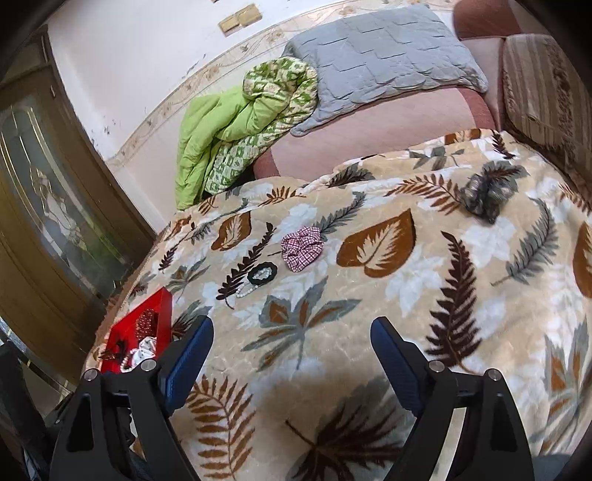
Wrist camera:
Query: With the plaid pink scrunchie at [300, 246] as the goal, is the required motion of the red tray at [161, 301] to the left or to the right in the image?
Result: Right.
Query: Is the width of the plaid pink scrunchie at [300, 246] too great for fingers that open to 2 in?
Result: Yes.
